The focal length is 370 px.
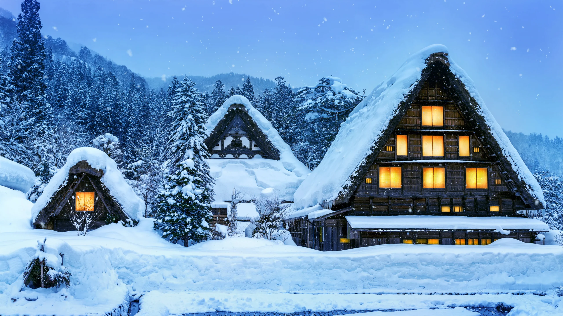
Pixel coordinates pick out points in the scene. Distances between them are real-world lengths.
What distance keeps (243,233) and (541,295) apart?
14113mm

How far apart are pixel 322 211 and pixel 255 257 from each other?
437 centimetres

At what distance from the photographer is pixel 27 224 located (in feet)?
57.2

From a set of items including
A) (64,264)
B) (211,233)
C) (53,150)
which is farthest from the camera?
(53,150)

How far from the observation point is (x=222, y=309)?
34.9 feet

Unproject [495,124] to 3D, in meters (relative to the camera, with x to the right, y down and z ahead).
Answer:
(9.18, -1.46, 15.81)

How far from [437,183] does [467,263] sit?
457 cm

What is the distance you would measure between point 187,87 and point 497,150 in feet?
52.0

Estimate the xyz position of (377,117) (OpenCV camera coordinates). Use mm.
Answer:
(4117, -1746, 15781)

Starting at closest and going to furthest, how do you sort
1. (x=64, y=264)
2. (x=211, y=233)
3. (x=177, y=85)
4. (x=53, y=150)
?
1. (x=64, y=264)
2. (x=211, y=233)
3. (x=53, y=150)
4. (x=177, y=85)

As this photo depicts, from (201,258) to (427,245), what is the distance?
8.47 metres

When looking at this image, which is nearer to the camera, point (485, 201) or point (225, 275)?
point (225, 275)

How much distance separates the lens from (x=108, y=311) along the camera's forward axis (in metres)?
8.93

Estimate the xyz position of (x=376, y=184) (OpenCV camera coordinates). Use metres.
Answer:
(4.17, 1.14, 16.14)

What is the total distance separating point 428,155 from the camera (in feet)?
54.1

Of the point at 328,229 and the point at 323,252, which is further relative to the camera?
the point at 328,229

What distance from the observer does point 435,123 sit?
16.7 m

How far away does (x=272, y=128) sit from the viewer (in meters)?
28.7

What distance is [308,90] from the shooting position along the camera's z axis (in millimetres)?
34719

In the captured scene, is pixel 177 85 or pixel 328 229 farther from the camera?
pixel 177 85

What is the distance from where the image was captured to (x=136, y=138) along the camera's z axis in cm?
4375

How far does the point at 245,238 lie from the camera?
1592 centimetres

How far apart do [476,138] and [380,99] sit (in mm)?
4753
